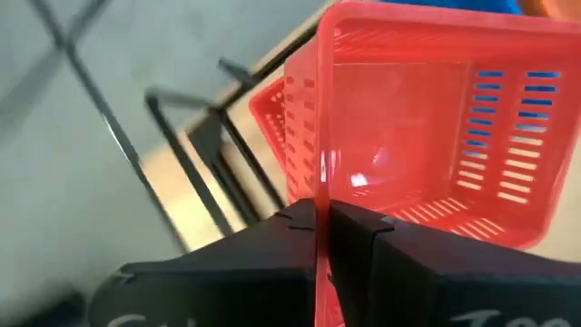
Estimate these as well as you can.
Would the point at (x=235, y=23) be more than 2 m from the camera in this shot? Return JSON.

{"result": false}

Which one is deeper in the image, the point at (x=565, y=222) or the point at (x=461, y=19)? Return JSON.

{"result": "point at (x=565, y=222)"}

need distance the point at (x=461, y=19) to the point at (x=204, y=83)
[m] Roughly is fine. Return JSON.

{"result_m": 1.3}

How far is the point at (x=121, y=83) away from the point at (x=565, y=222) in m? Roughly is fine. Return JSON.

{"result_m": 1.7}

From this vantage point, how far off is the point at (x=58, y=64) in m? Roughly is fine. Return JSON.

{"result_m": 1.5}

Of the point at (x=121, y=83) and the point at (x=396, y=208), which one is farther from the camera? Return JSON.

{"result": "point at (x=121, y=83)"}

